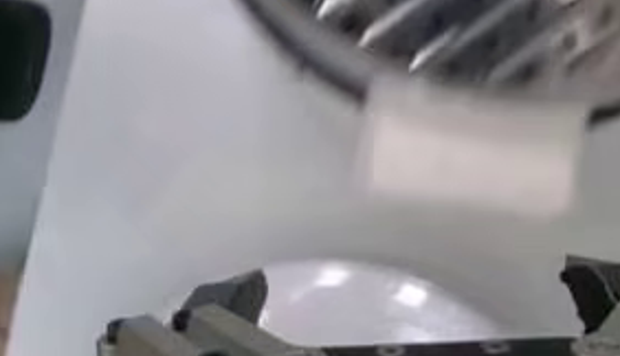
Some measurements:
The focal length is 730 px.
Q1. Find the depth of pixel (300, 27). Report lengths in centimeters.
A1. 28.8 cm or so.

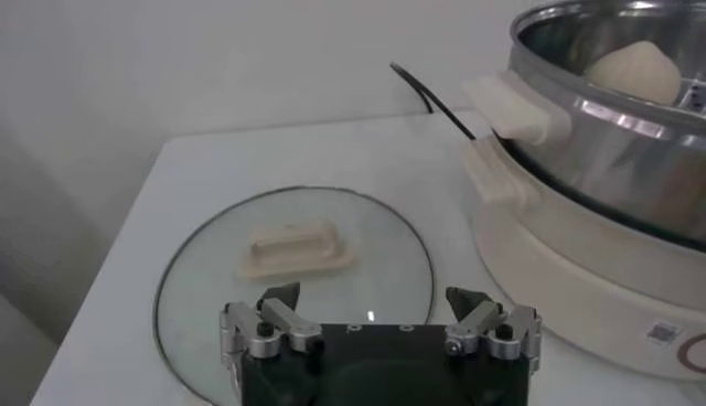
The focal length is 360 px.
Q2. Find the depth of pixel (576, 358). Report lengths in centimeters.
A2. 30.4 cm or so.

